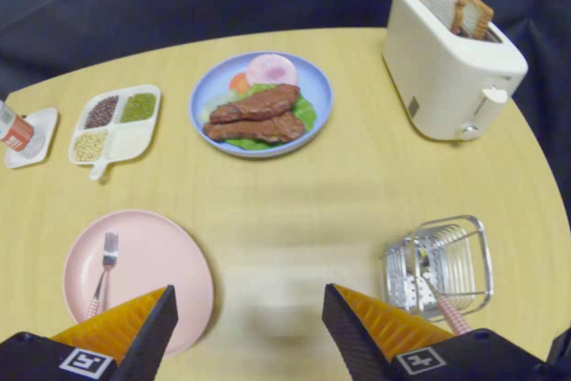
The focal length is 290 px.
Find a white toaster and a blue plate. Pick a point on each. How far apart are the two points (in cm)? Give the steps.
White toaster: pixel (458, 75), depth ≈ 23.5 cm
Blue plate: pixel (212, 85), depth ≈ 43.3 cm
Offset across the image ≈ 27.9 cm
Depth offset = 43.3 − 23.5 = 19.8 cm
Straight-line distance = √(offset across the image² + depth offset²) = √(27.9² + 19.8²) = 34.2 cm
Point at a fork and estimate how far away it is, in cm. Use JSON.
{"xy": [111, 235], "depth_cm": 33.3}
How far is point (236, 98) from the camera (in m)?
0.408
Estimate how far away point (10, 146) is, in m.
0.388
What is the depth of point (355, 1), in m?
0.525
